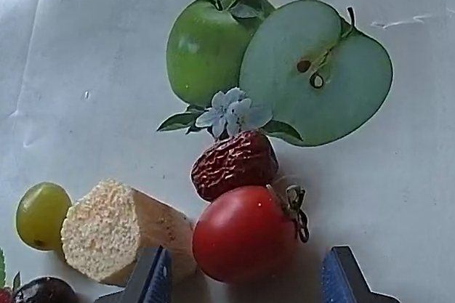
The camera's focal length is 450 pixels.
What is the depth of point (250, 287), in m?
0.14
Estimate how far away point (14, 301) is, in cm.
14.0
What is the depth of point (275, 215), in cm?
12.8
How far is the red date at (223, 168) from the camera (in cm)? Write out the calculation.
Real size ≈ 3.0 cm
Opposite edges: (190, 178), (274, 153)
Size in pixels = √((274 - 190)² + (178 - 153)²) = 88 px
Depth = focal length × real size / size in pixels = 450 × 3.0 / 88 = 15.3 cm
